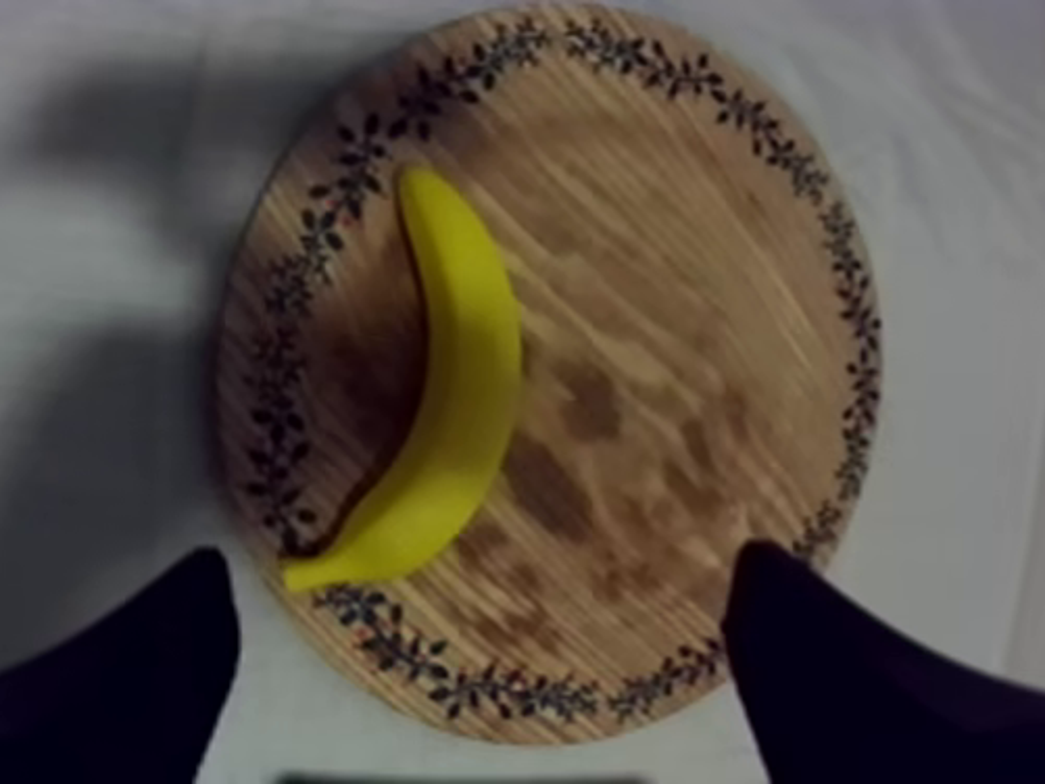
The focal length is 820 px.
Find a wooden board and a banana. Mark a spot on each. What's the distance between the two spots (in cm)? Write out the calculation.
Wooden board: pixel (689, 313), depth ≈ 33.1 cm
Banana: pixel (459, 397), depth ≈ 25.8 cm
Difference across the image ≈ 9.6 cm
Depth difference = 33.1 − 25.8 = 7.3 cm
Distance = √(difference across the image² + depth difference²) = √(9.6² + 7.3²) = 12.1 cm
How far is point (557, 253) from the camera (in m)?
0.305
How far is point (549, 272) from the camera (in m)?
0.304
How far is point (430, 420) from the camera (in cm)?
26.3
